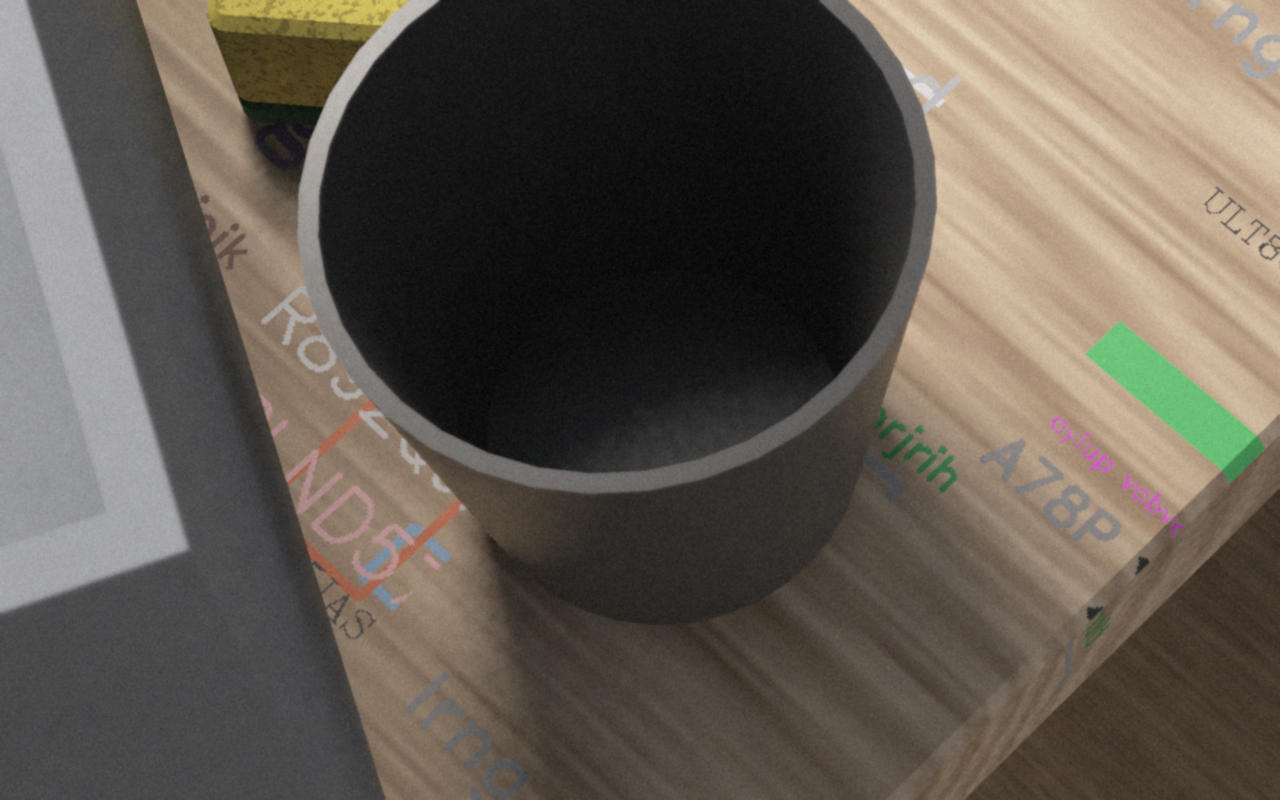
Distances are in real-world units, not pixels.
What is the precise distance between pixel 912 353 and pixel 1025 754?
33.32 inches

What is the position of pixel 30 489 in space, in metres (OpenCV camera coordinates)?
(-0.100, 0.015, 0.618)

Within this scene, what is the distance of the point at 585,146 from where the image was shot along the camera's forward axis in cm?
59.4

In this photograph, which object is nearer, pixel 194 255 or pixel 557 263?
pixel 194 255

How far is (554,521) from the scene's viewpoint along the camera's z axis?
538 mm

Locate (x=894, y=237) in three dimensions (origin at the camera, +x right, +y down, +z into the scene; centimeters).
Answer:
(3.7, -2.4, 55.3)

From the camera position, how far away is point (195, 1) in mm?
658

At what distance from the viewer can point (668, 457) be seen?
609 millimetres

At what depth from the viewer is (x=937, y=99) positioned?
0.64m

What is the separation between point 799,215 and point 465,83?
6.0cm

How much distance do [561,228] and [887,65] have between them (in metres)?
0.08

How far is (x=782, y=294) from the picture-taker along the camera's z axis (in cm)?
61.5

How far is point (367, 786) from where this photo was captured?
55.3 centimetres

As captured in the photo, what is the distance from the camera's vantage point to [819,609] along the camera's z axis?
600mm

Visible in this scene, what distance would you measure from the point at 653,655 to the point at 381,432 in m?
0.06

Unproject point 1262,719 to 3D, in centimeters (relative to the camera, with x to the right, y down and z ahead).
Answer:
(23.8, 12.2, 144.2)

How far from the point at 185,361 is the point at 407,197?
0.369ft

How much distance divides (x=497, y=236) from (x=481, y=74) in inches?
1.45

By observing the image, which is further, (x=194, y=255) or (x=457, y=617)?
(x=457, y=617)

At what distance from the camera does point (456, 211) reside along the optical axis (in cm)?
58.6
